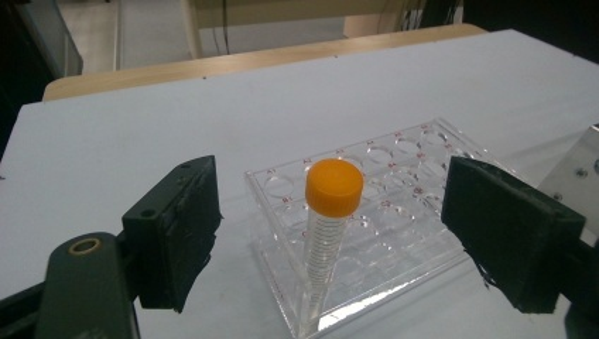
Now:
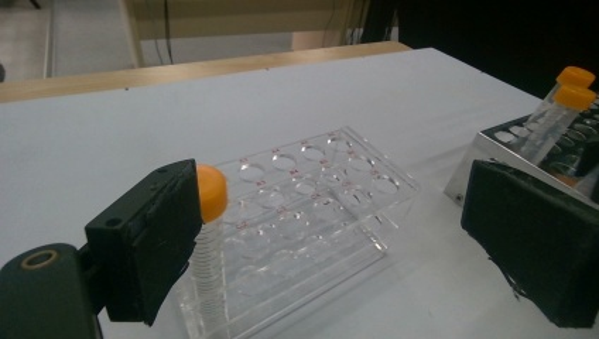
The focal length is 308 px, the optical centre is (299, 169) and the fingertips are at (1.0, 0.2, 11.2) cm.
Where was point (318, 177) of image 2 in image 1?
[416, 170]
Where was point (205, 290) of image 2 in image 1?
[318, 279]
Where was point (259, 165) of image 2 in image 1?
[355, 157]
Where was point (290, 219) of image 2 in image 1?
[392, 213]
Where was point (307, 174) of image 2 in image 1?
[403, 167]
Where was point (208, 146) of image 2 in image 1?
[287, 136]
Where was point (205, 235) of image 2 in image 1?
[328, 226]
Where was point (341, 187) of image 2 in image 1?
[441, 181]
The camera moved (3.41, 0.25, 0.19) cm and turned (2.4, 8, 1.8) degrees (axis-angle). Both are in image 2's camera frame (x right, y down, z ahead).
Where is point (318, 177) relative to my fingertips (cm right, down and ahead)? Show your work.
Match in image 1: (416, 170)
Lens distortion: small
Without the rotation = (416, 170) rotated by (-2.4, -8, -1.8) degrees = (369, 180)
Disparity in x = 369 − 318 = 51 px
Pixels from centre = 369 − 299 = 70 px
Depth = (focal length × move right − pixels from centre × move ahead) ÷ disparity = (308 × 3.41 − 70 × 0.19) ÷ 51 = (1050.28 − 13.3) ÷ 51 = 1036.98 ÷ 51 = 20.3 cm
Right of the camera = (x − centre x) × depth ÷ focal length = (318 − 299) × 20.3 ÷ 308 = 1.3 cm
Down from the camera = (y − centre y) × depth ÷ focal length = (177 − 169) × 20.3 ÷ 308 = 0.5 cm
From the fingertips = (right, down, depth) − fingertips = (1.3, 0.5, 20.3) − (1.0, 0.2, 11.2) = (0.3, 0.3, 9.1) cm
Between the fingers? no
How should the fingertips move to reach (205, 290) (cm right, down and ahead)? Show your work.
Match in image 1: (318, 279)
Lens distortion: small
Without the rotation = (318, 279) rotated by (-2.4, -8, -1.8) degrees = (279, 294)
Disparity in x = 279 − 205 = 74 px
Pixels from centre = 279 − 299 = -20 px
Depth = (focal length × move right − pixels from centre × move ahead) ÷ disparity = (308 × 3.41 − (-20) × 0.19) ÷ 74 = (1050.28 − (-3.8)) ÷ 74 = 1054.08 ÷ 74 = 14.2 cm
Right of the camera = (x − centre x) × depth ÷ focal length = (205 − 299) × 14.2 ÷ 308 = -4.3 cm
Down from the camera = (y − centre y) × depth ÷ focal length = (290 − 169) × 14.2 ÷ 308 = 5.6 cm
From the fingertips = (right, down, depth) − fingertips = (-4.3, 5.6, 14.2) − (1.0, 0.2, 11.2) = (-5.3, 5.4, 3.0) cm
Between the fingers? no
